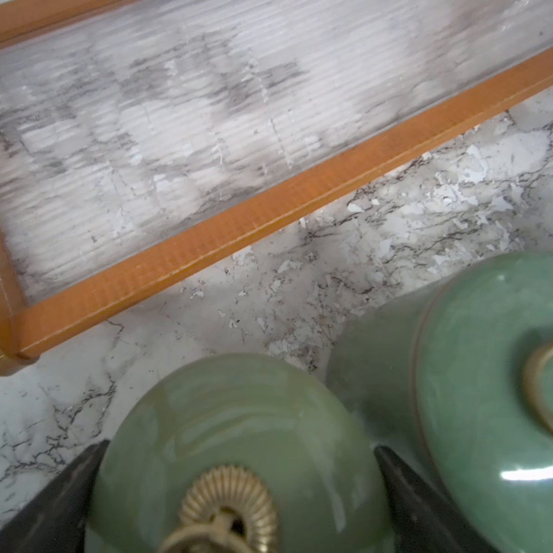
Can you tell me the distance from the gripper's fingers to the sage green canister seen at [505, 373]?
7.4 centimetres.
